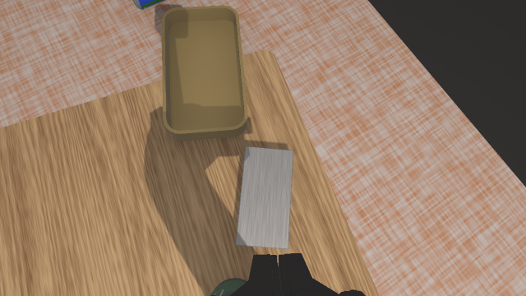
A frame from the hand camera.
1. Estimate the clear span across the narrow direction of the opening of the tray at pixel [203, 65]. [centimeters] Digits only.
9.0
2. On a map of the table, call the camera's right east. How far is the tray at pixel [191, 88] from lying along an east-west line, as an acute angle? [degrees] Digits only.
84
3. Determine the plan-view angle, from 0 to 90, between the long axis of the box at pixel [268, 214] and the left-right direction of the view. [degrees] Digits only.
86
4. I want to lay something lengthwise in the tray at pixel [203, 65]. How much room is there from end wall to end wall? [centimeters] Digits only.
16.5
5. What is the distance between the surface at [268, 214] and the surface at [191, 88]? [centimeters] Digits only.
18.5
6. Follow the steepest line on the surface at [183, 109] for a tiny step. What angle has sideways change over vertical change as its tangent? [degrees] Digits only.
90
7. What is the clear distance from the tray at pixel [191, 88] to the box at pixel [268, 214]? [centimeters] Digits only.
2.2
